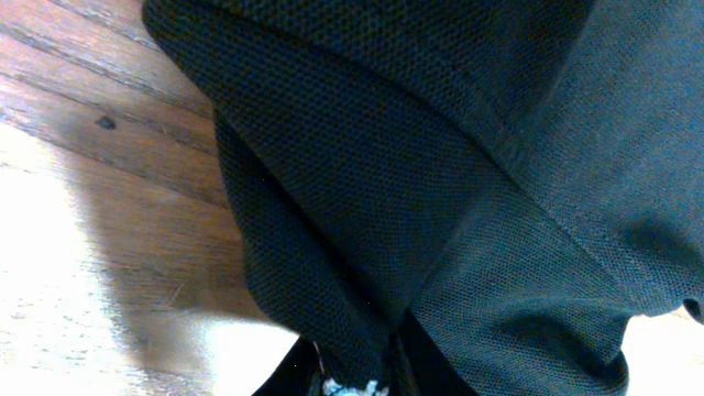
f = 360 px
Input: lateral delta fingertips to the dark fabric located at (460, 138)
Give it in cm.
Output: I'd say 2.4cm to the right.
